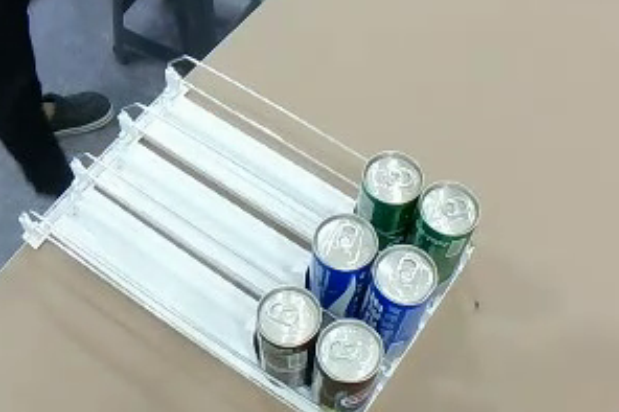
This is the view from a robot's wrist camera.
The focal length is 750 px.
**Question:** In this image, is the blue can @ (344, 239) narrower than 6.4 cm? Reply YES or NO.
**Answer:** YES

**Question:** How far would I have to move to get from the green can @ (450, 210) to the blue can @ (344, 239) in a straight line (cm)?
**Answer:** 9.3 cm

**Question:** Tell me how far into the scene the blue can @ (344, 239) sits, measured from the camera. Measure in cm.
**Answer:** 59.2 cm

